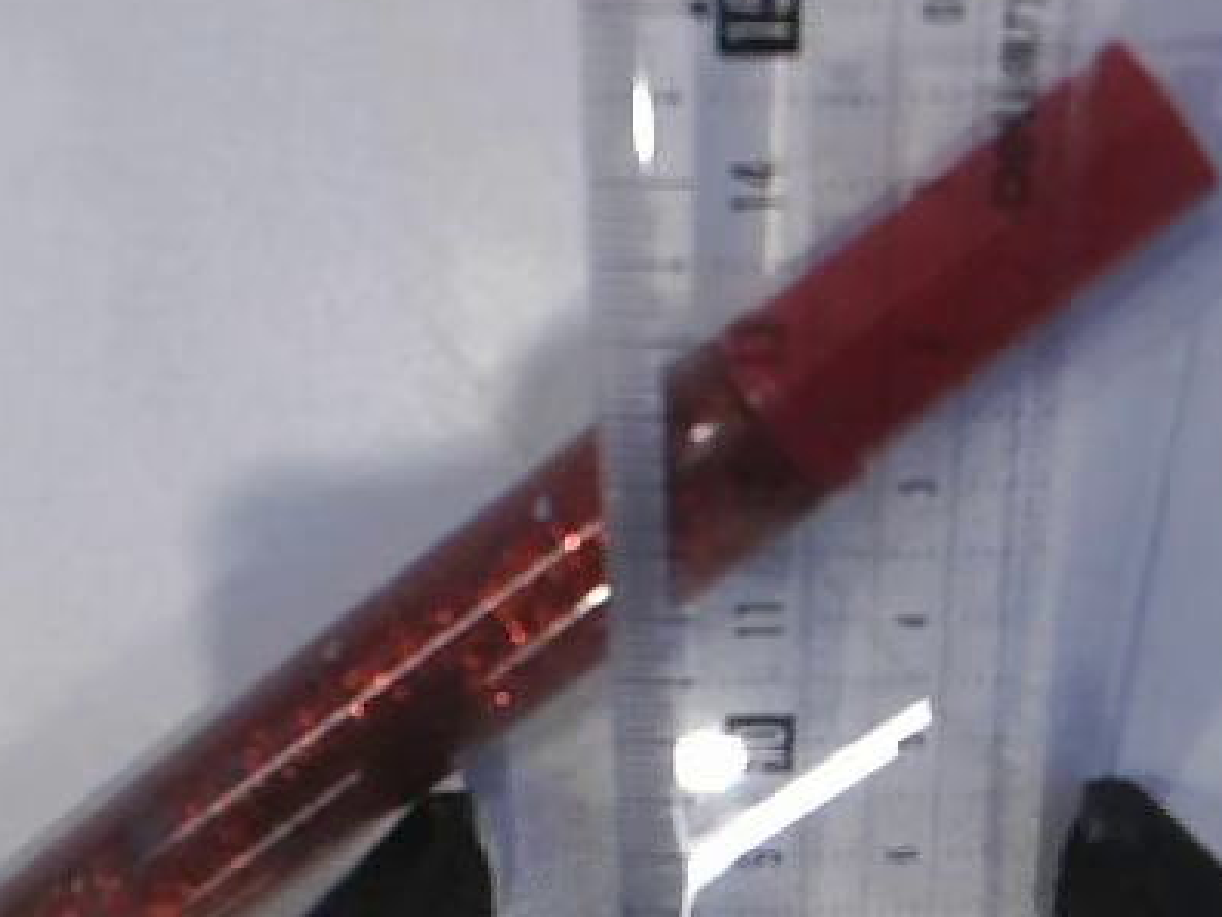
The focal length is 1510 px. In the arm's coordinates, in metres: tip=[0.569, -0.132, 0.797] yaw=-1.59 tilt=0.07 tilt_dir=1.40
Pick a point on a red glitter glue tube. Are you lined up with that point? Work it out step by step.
Red glitter glue tube: pixel (347, 761)
Going straight down, the gripper lands at: (765, 829)
Error right in the image ≈ -0.031 m
Error up in the image ≈ 0.008 m
Image right, in the arm's axes = (cos(yaw), sin(yaw)) = (cos(-1.59), sin(-1.59)) = (-0.019, -1.000)
Image up, in the arm's axes = (-sin(yaw), cos(yaw)) = (1.000, -0.019)
Move = error right * image right + error up * image up = -0.031 * (-0.019, -1.000) + 0.008 * (1.000, -0.019) = (0.009, 0.031) m
Goal = tip + move = (0.569, -0.132) + (0.009, 0.031) = (0.578, -0.101) m
Distance to move = sqrt(0.009^2 + 0.031^2) = 0.032 m
Lined up (within 0.02 m)? 0.032 >= 0.02, so no
